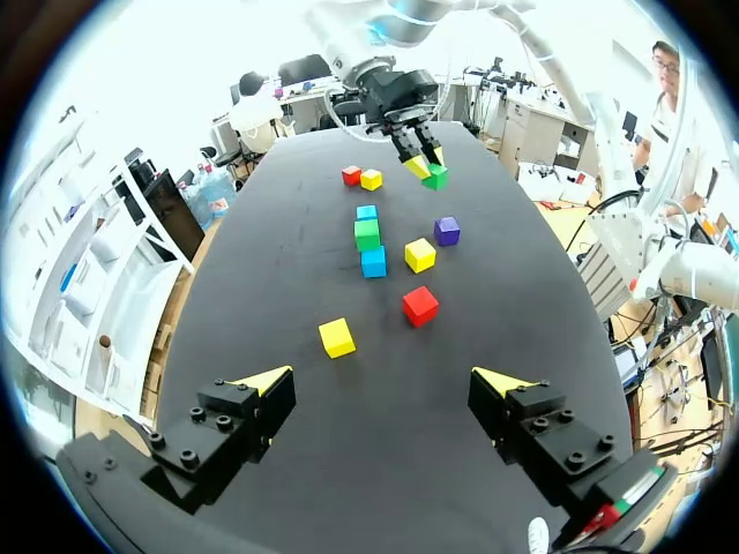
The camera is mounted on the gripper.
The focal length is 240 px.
Input: What is the distance between the camera and the red cube seen at x=420, y=304? Answer in a sentence.
Output: Seen from the camera, the red cube seen at x=420, y=304 lies at a depth of 10.6 in.
Input: Let me know the depth of the yellow cube seen at x=337, y=337. Answer in a sentence.
Output: From the lens, the yellow cube seen at x=337, y=337 is about 9.9 in away.
Input: How far apart are the red cube seen at x=420, y=304 and the yellow cube seen at x=337, y=337 in real space, point to point? Answer in a sentence.
Output: Measured point to point, the red cube seen at x=420, y=304 and the yellow cube seen at x=337, y=337 are 3.9 in apart.
Input: How far should the jaws open to grab the yellow cube seen at x=337, y=337? Answer in a sentence.
Output: The yellow cube seen at x=337, y=337 is approximately 1.3 in in width.
